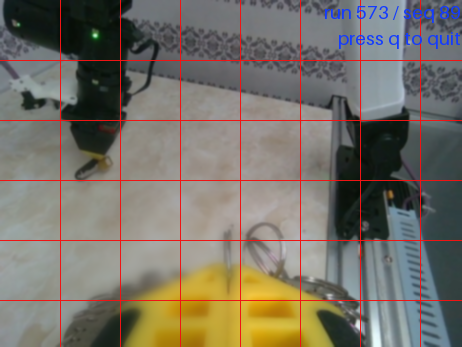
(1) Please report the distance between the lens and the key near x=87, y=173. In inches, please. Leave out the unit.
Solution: 17.2
